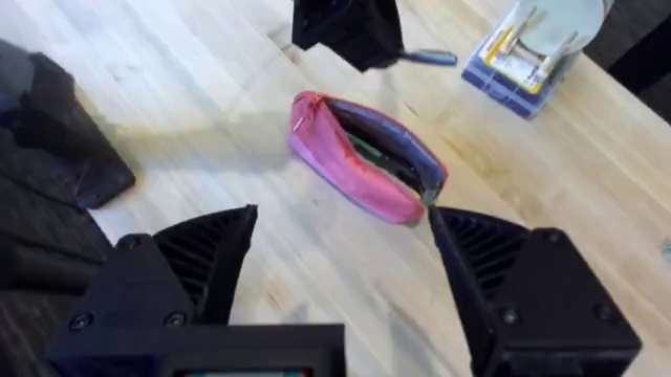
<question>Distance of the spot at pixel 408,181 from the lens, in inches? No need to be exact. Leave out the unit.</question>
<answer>20</answer>
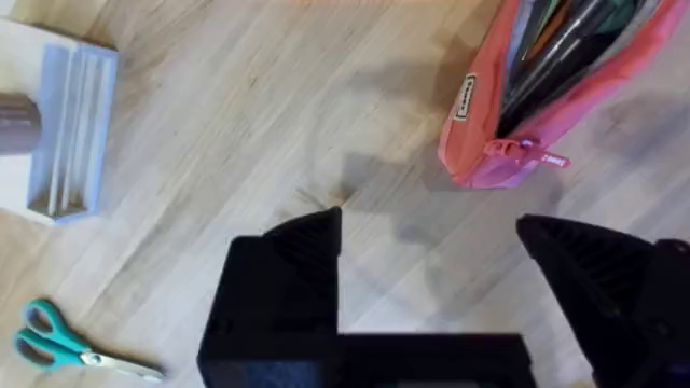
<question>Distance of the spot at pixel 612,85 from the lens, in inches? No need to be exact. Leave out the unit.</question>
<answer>10</answer>
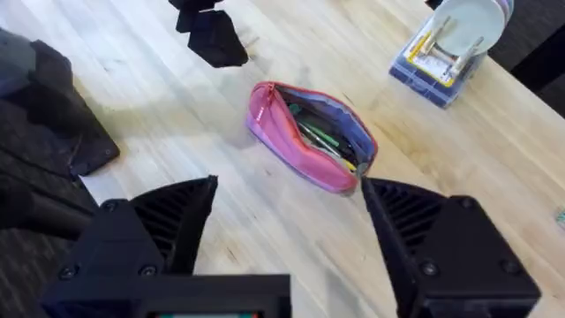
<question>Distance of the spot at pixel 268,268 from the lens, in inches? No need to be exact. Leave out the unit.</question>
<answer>19</answer>
